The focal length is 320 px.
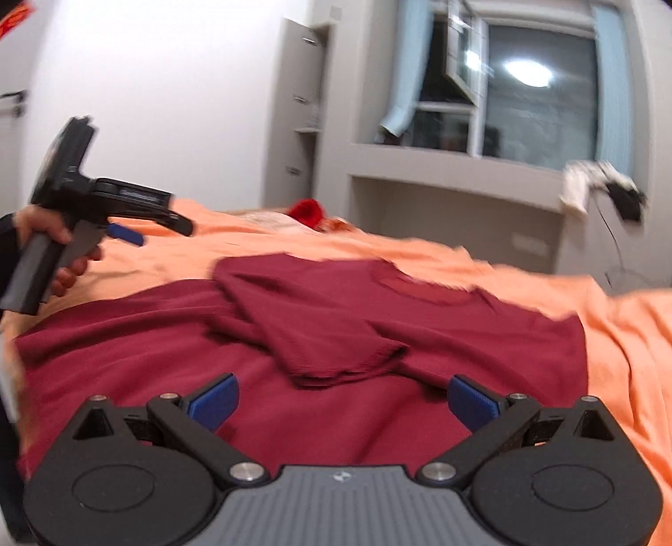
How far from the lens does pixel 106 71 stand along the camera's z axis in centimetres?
114.3

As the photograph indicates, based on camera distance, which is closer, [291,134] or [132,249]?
[132,249]

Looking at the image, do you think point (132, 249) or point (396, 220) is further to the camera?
point (396, 220)

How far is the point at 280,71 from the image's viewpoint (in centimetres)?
202.8

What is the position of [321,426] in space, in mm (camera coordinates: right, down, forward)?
(-8, 82, 162)

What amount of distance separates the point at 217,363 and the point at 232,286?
0.15 metres

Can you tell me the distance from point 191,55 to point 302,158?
3.939 feet

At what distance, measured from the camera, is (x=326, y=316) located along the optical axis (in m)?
0.32

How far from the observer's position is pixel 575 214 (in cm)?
133.6

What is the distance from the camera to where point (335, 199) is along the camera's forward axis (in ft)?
7.16

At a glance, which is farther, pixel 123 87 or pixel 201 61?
pixel 201 61

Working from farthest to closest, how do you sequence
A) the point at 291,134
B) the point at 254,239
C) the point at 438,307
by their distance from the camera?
the point at 291,134 → the point at 254,239 → the point at 438,307

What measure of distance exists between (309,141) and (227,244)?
2.03m

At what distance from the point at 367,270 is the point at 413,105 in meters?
2.08

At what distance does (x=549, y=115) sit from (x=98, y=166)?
302.7 centimetres

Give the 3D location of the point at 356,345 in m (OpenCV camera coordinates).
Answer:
(0.016, 0.057, 0.250)

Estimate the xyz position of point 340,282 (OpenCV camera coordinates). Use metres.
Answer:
(0.006, 0.013, 0.456)

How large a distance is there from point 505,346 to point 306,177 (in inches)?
95.38

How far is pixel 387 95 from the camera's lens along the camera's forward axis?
7.212 feet

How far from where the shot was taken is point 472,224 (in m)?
2.18

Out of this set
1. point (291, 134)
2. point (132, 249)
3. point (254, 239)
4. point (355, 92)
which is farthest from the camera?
point (291, 134)

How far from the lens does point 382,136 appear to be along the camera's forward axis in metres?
2.09

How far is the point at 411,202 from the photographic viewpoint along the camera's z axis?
240.7 centimetres
